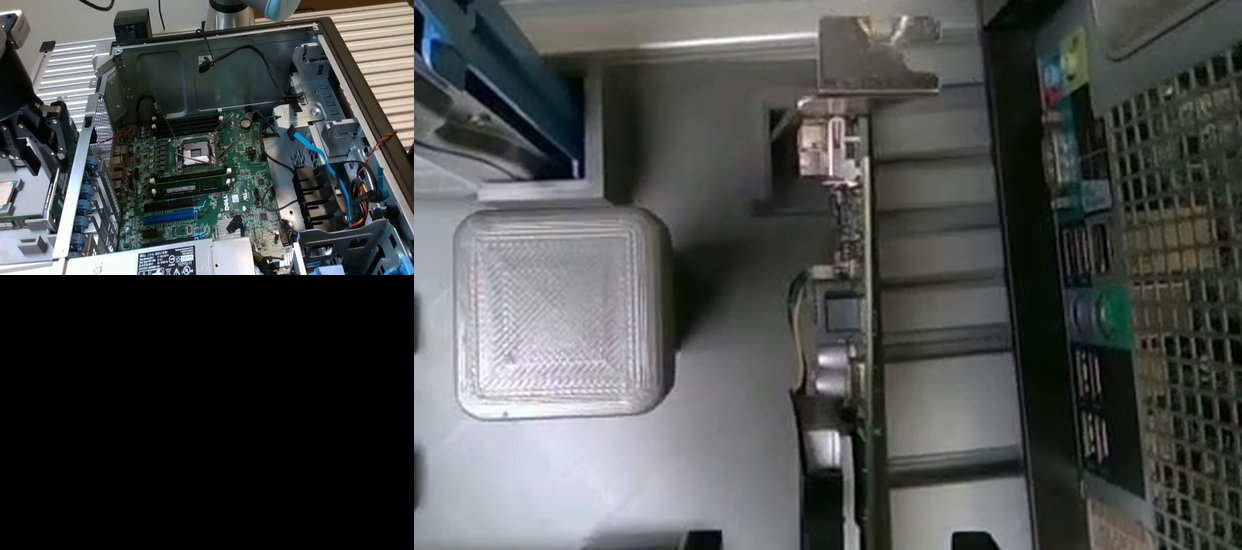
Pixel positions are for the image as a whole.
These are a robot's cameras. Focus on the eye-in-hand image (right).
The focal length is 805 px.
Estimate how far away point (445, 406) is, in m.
0.24
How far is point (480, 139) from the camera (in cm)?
17.5
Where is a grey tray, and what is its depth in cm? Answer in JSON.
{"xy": [718, 160], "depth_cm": 25.0}
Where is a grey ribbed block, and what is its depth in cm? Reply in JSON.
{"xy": [559, 308], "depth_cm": 10.8}
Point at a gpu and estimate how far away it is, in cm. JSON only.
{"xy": [838, 426], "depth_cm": 17.1}
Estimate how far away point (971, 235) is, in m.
0.26
